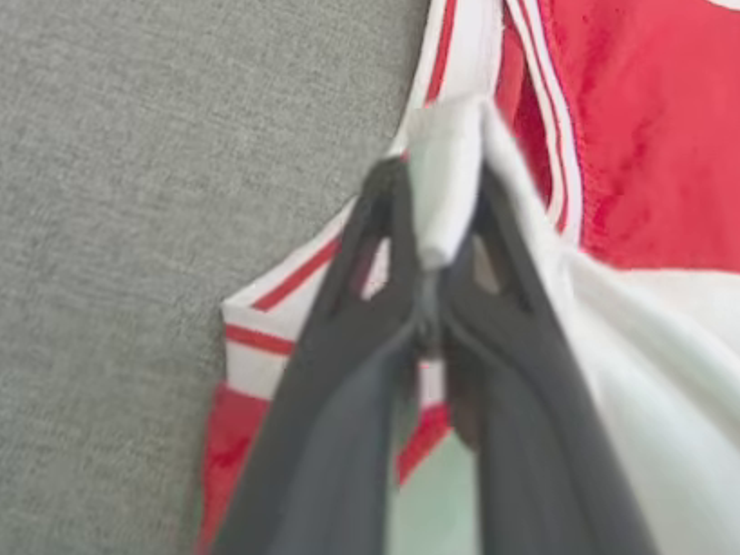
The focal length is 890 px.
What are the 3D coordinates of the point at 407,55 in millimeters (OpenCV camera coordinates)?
(11, -67, 257)

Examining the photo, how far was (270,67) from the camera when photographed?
0.237m

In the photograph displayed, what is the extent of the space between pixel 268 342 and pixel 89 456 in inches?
1.69

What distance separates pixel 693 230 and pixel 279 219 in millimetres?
130

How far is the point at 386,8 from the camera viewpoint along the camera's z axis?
10.29 inches

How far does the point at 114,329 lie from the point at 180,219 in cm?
3.0

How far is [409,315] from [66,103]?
0.158m

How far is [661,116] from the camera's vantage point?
0.282 metres

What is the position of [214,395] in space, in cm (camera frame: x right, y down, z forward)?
(-3.4, 2.5, 20.1)

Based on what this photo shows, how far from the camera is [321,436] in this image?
70mm

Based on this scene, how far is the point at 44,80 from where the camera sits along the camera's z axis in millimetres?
212

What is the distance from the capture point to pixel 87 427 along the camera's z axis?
0.190 meters

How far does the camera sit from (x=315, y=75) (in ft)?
0.792

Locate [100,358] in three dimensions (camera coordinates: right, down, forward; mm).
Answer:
(-58, 17, 196)

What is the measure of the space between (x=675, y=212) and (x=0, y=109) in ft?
0.631

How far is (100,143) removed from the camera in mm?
212

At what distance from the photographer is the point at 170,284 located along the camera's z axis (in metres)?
0.206
